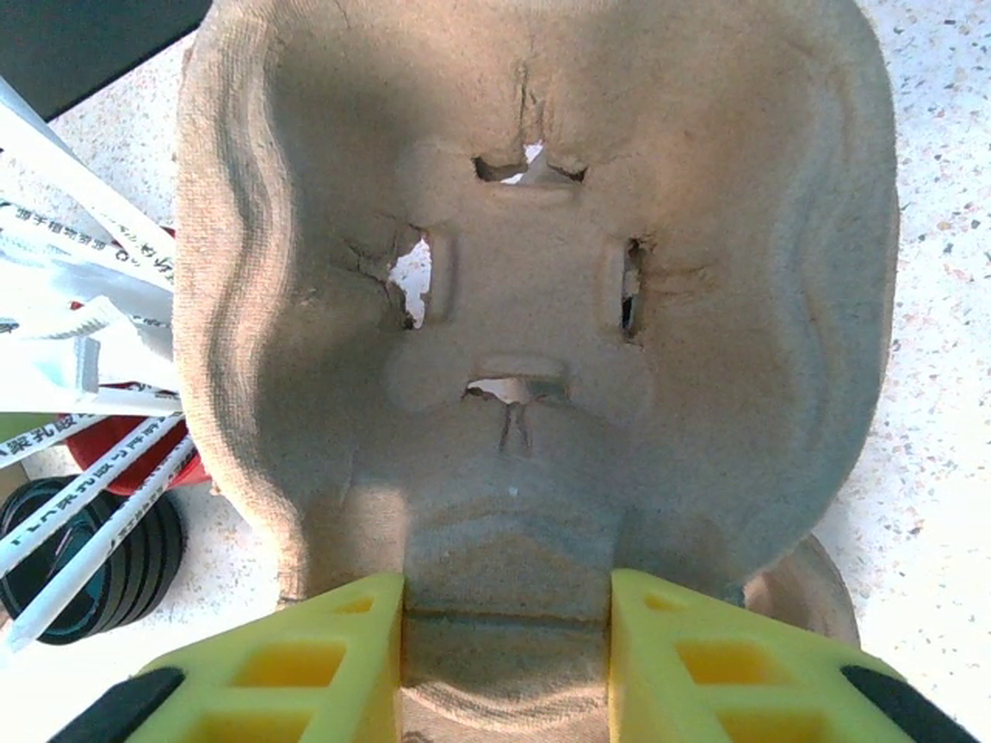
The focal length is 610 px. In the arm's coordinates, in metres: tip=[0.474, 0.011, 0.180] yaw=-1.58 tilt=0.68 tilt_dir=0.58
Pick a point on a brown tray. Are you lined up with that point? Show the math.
Brown tray: at (527, 310)
Going straight down, the gripper lands at: (506, 602)
Offset right in the picture ≈ -0.009 m (measured in the arm's xy plane; from this camera angle, the point appears right of the landing spot)
Offset up in the picture ≈ 0.053 m
Picture right, in the arm's axes = (cos(yaw), sin(yaw)) = (cos(-1.58), sin(-1.58)) = (-0.009, -1.000)
Picture up, in the arm's axes = (-sin(yaw), cos(yaw)) = (1.000, -0.009)
Move = offset right × picture right + offset up × picture up = -0.009 × (-0.009, -1.000) + 0.053 × (1.000, -0.009) = (0.053, 0.009) m
Target = tip + move = (0.474, 0.011) + (0.053, 0.009) = (0.527, 0.020) m
Distance to move = √(0.053² + 0.009²) = 0.054 m
Lined up (within 0.02 m)? 0.054 ≥ 0.02, so no
